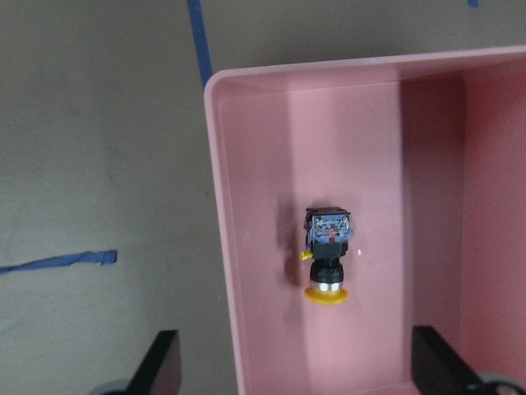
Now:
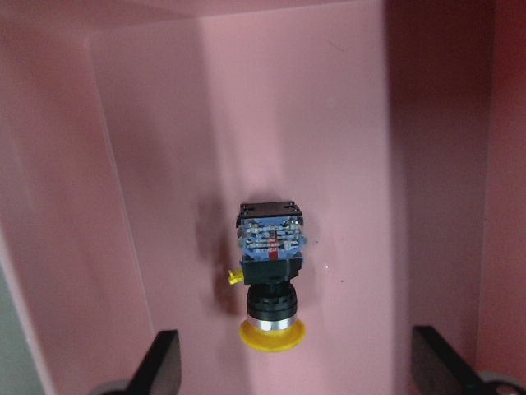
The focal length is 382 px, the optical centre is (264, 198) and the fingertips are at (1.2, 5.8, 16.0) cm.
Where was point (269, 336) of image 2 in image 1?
[326, 295]
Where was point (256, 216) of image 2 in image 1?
[322, 214]
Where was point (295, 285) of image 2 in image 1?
[342, 262]
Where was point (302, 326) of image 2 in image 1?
[344, 291]
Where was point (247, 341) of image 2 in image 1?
[311, 298]
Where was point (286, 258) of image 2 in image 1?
[340, 242]
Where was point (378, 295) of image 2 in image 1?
[393, 273]
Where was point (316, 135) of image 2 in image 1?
[356, 165]
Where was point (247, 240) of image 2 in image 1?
[316, 230]
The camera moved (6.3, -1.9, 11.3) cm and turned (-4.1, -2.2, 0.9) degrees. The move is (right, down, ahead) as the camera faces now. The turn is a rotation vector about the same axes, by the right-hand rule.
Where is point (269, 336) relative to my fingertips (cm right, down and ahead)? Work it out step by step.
Match in image 1: (326, 295)
Lens distortion: small
With the camera's turn undone = (326, 295) rotated by (4.1, 2.2, -0.9) degrees = (341, 266)
Disparity in x = 341 - 269 = 72 px
Pixels from centre = 341 - 264 = 77 px
Depth = (focal length * move right - pixels from centre * move ahead) / disparity = (382 * 6.3 - 77 * 11.3) / 72 = (2406.6 - 870.1) / 72 = 1536.5 / 72 = 21.3 cm
Right of the camera = (x - centre x) * depth / focal length = (269 - 264) * 21.3 / 382 = 0.3 cm
Down from the camera = (y - centre y) * depth / focal length = (336 - 198) * 21.3 / 382 = 7.7 cm
From the fingertips = (right, down, depth) - fingertips = (0.3, 7.7, 21.3) - (1.2, 5.8, 16.0) = (-0.9, 1.9, 5.3) cm
Between the fingers? no
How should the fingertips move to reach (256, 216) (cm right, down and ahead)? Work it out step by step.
Match in image 1: (322, 214)
Lens distortion: small
With the camera's turn undone = (322, 214) rotated by (4.1, 2.2, -0.9) degrees = (337, 186)
Disparity in x = 337 - 256 = 81 px
Pixels from centre = 337 - 264 = 73 px
Depth = (focal length * move right - pixels from centre * move ahead) / disparity = (382 * 6.3 - 73 * 11.3) / 81 = (2406.6 - 824.9) / 81 = 1581.7 / 81 = 19.5 cm
Right of the camera = (x - centre x) * depth / focal length = (256 - 264) * 19.5 / 382 = -0.4 cm
Down from the camera = (y - centre y) * depth / focal length = (216 - 198) * 19.5 / 382 = 0.9 cm
From the fingertips = (right, down, depth) - fingertips = (-0.4, 0.9, 19.5) - (1.2, 5.8, 16.0) = (-1.6, -4.9, 3.5) cm
Between the fingers? no
